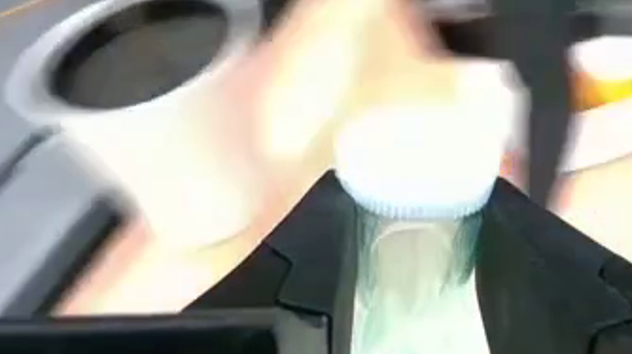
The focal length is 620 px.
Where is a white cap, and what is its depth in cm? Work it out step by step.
Location: (415, 150)
Edge pixels: (335, 161), (500, 161)
Span in the image = 500 - 335 = 165 px
Real span: about 2.6 cm
Depth = focal length * real span / span in the image = 620 * 2.6 / 165 = 9.8 cm
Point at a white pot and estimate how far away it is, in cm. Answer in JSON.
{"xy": [167, 144], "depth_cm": 33.5}
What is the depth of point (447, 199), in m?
0.090
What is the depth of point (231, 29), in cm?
37.5
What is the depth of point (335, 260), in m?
0.072
